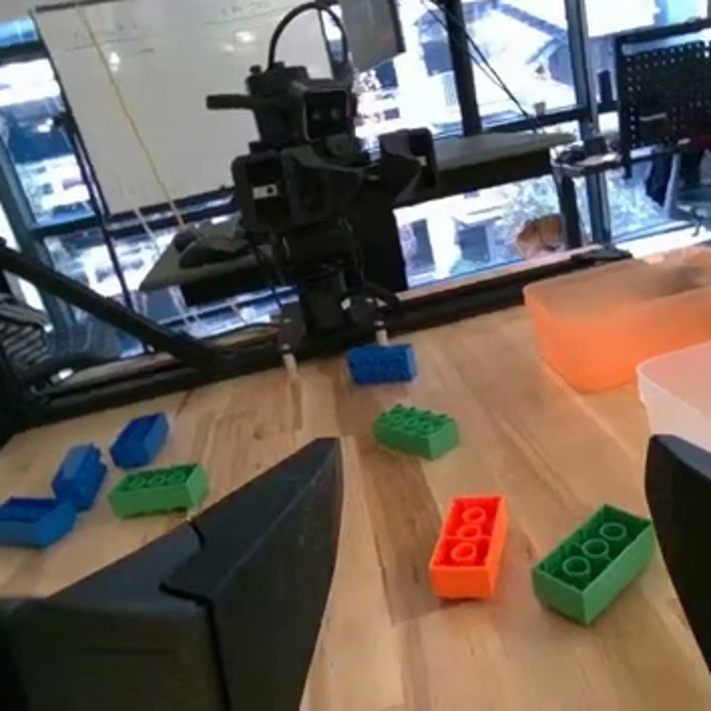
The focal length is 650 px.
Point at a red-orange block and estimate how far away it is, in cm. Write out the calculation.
Location: (475, 531)
Edges: (438, 541), (500, 552)
Apparent span = √((500 − 438)² + (552 − 541)²) = 63 px
Physical span ≈ 3.6 cm
Depth = focal length × physical span / apparent span = 650 × 3.6 / 63 = 37.1 cm
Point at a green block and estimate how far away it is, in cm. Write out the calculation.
Location: (599, 559)
Edges: (571, 537), (623, 589)
Apparent span = √((623 − 571)² + (589 − 537)²) = 74 px
Physical span ≈ 3.6 cm
Depth = focal length × physical span / apparent span = 650 × 3.6 / 74 = 31.6 cm
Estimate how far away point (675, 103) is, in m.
2.411
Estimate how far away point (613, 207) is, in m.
3.102
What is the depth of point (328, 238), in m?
0.701
